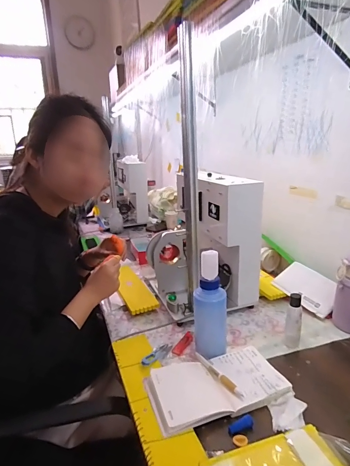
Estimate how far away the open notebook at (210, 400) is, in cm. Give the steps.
Endpoints: (155, 415), (284, 377)
Physical size: about 24.8 cm
Size in the image = sqrt((284 - 155)^2 + (415 - 377)^2) = 134 px
Focal length: about 310 px
Depth = focal length * physical size / size in the image = 310 * 24.8 / 134 = 57.4 cm
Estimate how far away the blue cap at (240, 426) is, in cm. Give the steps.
Endpoints: (228, 432), (253, 420)
Physical size: about 4.5 cm
Size in the image = sqrt((253 - 228)^2 + (432 - 420)^2) = 28 px
Depth = focal length * physical size / size in the image = 310 * 4.5 / 28 = 49.8 cm
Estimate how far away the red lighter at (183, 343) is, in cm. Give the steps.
Endpoints: (191, 332), (174, 355)
Physical size: about 6.5 cm
Size in the image = sqrt((191 - 174)^2 + (355 - 332)^2) = 29 px
Depth = focal length * physical size / size in the image = 310 * 6.5 / 29 = 69.5 cm
